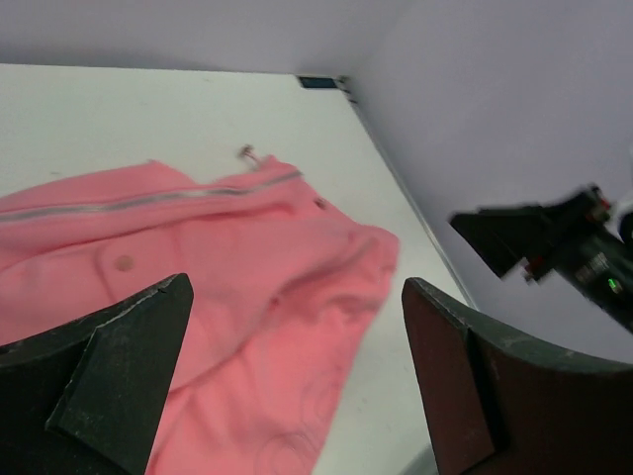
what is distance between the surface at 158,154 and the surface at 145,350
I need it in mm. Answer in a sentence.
I'd say 503mm.
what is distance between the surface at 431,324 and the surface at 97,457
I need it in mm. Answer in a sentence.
I'd say 92mm.
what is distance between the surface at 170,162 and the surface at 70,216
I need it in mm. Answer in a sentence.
I'd say 215mm.
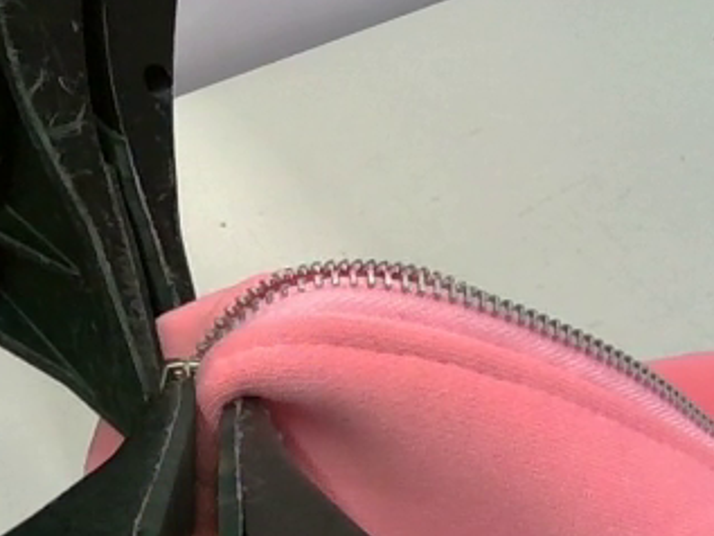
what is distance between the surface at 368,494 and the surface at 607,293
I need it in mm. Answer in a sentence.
I'd say 401mm.
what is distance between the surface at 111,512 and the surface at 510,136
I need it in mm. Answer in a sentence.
I'd say 625mm.
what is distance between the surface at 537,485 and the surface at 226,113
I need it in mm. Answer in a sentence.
I'd say 687mm.
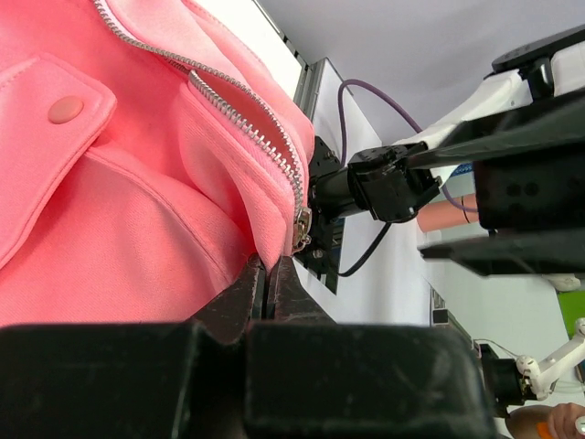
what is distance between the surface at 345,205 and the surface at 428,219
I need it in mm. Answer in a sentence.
I'd say 461mm.
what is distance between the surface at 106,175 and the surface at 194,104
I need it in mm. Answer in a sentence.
I'd say 53mm.
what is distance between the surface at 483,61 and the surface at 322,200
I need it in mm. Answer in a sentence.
I'd say 389mm.
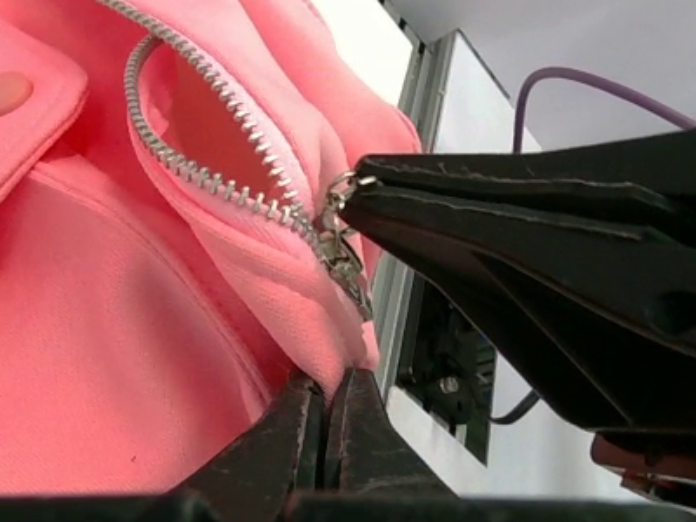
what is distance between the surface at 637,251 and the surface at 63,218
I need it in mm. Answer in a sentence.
I'd say 135mm.
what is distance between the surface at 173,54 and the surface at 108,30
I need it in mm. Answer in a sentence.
I'd say 35mm.
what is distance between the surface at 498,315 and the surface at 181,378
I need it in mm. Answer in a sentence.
I'd say 77mm.
